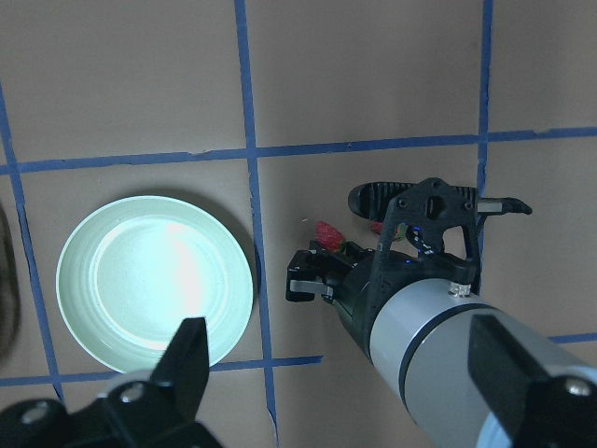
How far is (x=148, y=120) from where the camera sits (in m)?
0.44

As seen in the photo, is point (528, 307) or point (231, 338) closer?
point (231, 338)

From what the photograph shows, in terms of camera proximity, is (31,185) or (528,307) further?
(528,307)

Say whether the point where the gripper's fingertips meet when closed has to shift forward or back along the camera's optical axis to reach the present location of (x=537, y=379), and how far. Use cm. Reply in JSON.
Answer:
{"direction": "back", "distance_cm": 5.1}

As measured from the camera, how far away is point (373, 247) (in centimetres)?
47.4

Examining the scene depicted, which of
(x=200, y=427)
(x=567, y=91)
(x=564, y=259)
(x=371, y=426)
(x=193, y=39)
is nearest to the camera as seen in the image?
(x=200, y=427)

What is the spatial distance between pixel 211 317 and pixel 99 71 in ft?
0.90

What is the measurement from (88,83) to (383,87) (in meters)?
0.29

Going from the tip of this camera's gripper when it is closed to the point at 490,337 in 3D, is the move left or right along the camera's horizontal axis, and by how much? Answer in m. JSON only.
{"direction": "right", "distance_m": 0.043}

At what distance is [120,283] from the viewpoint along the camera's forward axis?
0.46 m

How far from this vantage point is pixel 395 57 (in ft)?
1.42

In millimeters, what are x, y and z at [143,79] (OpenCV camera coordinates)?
(-160, -140, 427)

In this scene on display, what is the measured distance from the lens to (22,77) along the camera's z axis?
0.42 m

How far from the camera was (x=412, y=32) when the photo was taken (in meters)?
0.43

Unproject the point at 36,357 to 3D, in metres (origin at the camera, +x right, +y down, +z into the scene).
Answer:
(-0.301, 0.151, 0.484)

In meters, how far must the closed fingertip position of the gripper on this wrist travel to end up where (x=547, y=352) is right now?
0.08

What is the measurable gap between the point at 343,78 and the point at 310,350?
0.979 ft

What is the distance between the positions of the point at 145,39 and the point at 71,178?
0.519 ft

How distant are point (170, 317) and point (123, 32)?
294 millimetres

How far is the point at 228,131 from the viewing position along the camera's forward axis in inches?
17.38

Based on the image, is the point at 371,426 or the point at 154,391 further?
the point at 371,426

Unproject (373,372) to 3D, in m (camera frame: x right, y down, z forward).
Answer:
(0.079, 0.175, 0.508)

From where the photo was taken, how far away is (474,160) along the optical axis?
459 mm

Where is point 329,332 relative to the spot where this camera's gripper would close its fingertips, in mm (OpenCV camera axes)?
(15, 86, 335)

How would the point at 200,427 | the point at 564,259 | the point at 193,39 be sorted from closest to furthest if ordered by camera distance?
1. the point at 200,427
2. the point at 193,39
3. the point at 564,259

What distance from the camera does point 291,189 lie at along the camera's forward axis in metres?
0.46

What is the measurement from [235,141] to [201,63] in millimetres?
81
